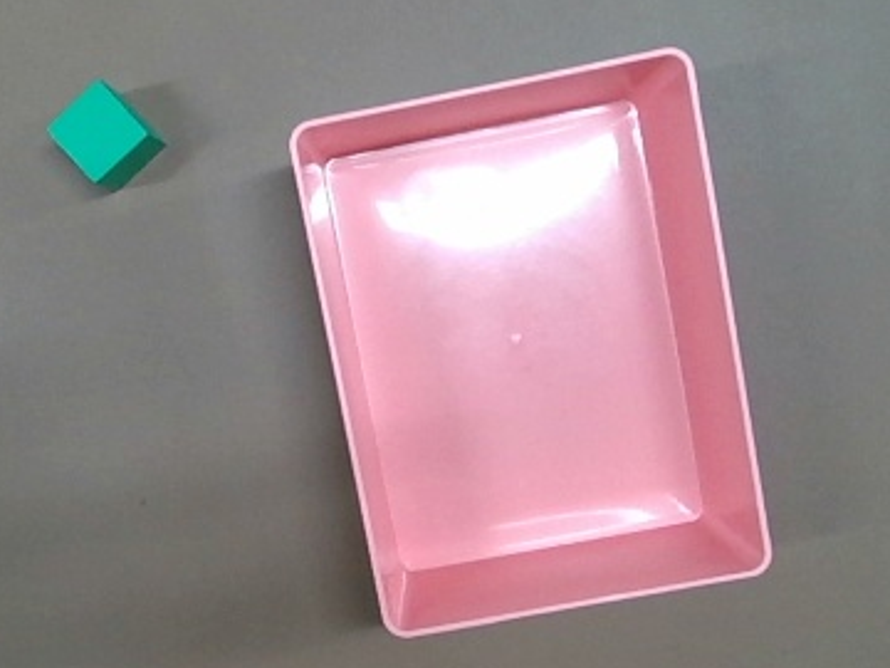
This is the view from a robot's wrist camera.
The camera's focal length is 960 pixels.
Q: If held right in front of the wrist camera, which would block less of the view, the pink tray at (517, 253) or the green cube at (100, 132)?
A: the green cube
Q: With a single light equally far from each, which of the pink tray at (517, 253) or the green cube at (100, 132) would shade a bigger patch of the surface behind it?
A: the pink tray
